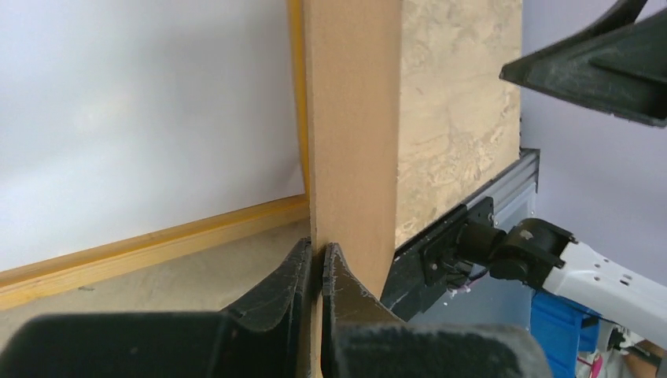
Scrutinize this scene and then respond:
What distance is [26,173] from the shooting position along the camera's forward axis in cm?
20.2

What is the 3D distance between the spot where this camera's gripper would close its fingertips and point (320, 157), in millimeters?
41

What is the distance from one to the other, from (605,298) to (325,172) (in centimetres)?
42.3

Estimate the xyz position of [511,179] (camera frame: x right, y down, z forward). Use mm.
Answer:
(330, -25, 642)

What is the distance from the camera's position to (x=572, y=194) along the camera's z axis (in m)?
0.672

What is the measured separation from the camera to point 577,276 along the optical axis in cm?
40.0

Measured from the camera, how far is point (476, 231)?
1.697 feet

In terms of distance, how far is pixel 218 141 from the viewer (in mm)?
273

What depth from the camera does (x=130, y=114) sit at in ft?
0.755

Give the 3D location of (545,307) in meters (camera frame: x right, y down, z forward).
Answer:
(0.510, 0.284, 0.825)

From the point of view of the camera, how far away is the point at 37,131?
20.1cm

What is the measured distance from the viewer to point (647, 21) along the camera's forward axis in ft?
0.628

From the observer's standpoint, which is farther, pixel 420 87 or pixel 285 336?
pixel 420 87

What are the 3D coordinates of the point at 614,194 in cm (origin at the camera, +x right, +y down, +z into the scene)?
(50.9, 0.5, 61.6)

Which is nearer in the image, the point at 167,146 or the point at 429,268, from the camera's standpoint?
the point at 167,146

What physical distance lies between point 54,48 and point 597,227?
0.836m

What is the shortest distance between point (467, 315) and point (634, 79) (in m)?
0.519

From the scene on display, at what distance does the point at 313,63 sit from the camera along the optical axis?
0.389ft

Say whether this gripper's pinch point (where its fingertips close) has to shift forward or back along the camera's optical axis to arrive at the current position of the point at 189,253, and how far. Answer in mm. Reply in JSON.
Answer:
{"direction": "forward", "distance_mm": 112}

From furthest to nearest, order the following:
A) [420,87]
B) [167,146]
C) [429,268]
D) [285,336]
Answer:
[429,268] → [420,87] → [167,146] → [285,336]

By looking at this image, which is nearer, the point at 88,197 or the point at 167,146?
the point at 88,197

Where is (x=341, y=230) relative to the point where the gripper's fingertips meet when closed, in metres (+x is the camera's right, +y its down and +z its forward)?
(0.009, -0.006, 0.014)

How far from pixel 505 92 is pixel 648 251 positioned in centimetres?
39.9

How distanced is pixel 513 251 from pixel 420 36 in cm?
30.1

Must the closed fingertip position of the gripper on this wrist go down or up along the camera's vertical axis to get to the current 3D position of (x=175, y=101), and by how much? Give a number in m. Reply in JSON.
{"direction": "up", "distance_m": 0.091}

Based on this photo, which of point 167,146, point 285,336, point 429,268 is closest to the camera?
point 285,336

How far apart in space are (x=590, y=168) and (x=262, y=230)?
0.639 metres
